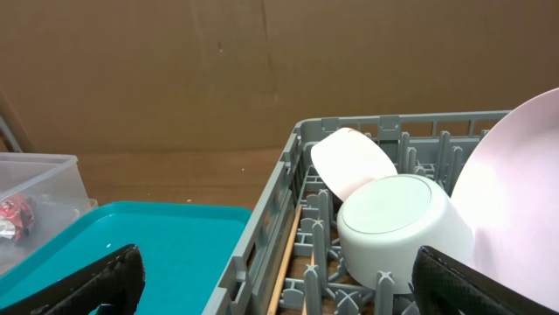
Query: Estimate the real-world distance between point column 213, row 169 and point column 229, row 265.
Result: 0.397 meters
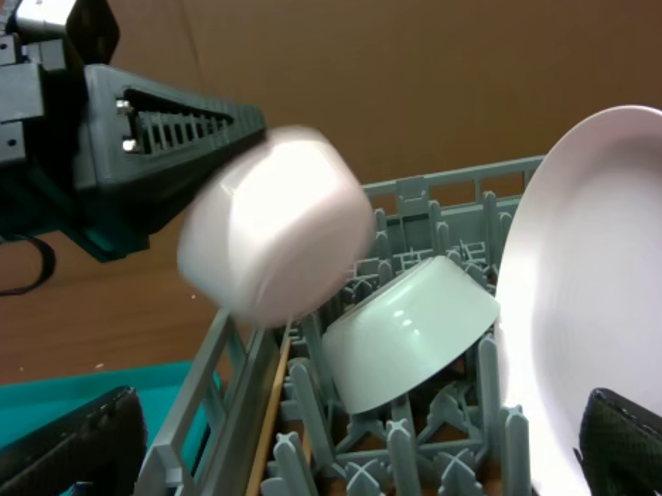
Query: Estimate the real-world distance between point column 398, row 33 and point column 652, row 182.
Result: 0.394 meters
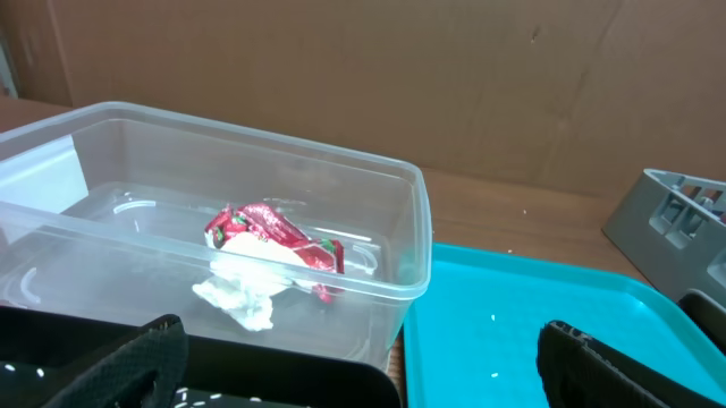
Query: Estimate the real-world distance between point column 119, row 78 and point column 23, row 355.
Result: 0.476 meters
